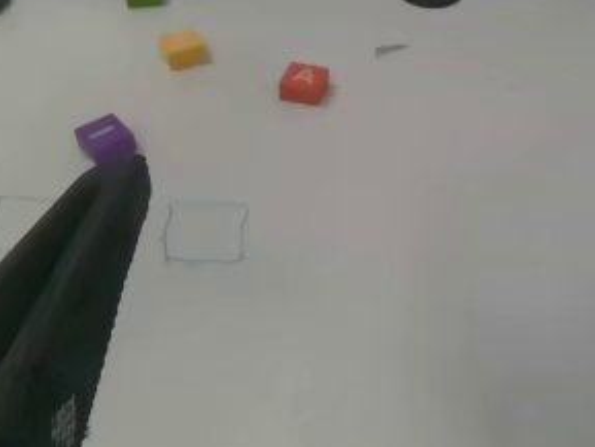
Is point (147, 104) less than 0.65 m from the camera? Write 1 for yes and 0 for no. 1
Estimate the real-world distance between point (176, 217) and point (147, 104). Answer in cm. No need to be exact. 12 cm
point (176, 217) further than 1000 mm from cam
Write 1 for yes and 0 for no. 0
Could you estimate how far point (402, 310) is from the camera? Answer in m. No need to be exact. 0.37 m
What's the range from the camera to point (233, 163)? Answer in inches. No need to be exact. 18 in
